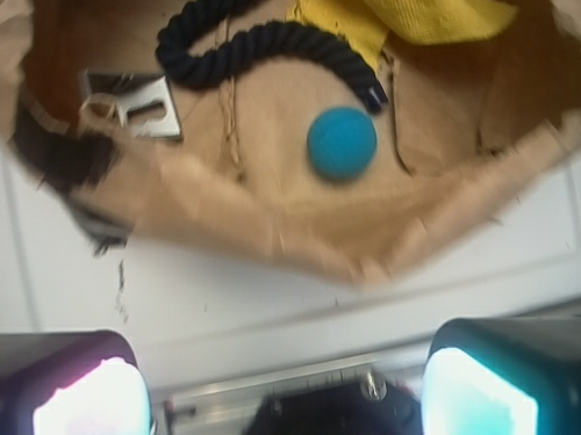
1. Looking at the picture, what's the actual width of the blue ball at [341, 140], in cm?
4.2cm
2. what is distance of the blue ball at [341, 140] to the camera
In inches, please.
9.0in
